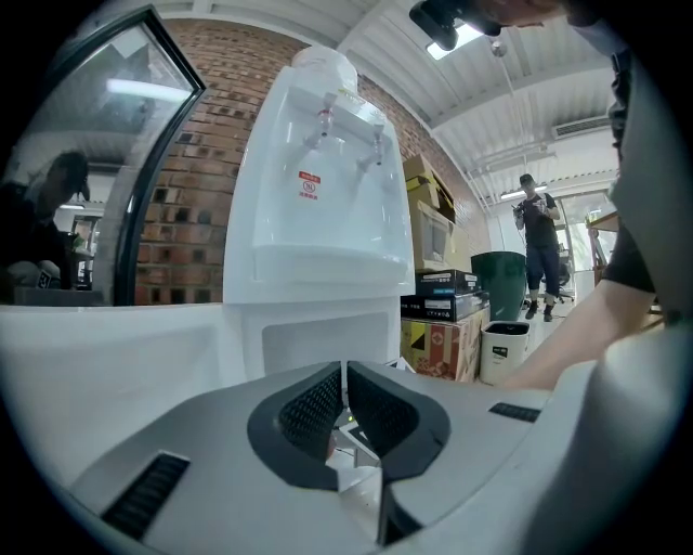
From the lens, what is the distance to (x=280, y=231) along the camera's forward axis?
0.565 ft

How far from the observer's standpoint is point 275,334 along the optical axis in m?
0.173

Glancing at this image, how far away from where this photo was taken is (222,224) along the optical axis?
37.4 centimetres

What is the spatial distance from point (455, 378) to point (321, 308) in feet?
1.391

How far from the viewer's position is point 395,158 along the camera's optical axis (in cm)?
27.4

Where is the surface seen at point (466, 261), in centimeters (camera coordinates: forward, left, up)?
(64.3, -53.7, 5.7)

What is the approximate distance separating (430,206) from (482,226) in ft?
11.604

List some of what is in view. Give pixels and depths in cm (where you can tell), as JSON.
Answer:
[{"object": "dispenser", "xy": [314, 227], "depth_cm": 20.0}, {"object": "person", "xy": [539, 244]}]

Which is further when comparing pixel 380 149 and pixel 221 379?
pixel 380 149

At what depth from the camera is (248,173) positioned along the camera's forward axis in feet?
0.437

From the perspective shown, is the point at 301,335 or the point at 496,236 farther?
the point at 496,236

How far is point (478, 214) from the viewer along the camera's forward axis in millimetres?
2630

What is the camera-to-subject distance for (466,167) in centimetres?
218.0

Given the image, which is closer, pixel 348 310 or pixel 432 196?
pixel 348 310

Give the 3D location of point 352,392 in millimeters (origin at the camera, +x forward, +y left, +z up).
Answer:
(89, -3, -75)

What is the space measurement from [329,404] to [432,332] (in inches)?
16.54

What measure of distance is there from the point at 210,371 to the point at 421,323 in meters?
0.472

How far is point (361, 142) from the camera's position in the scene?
0.248 metres
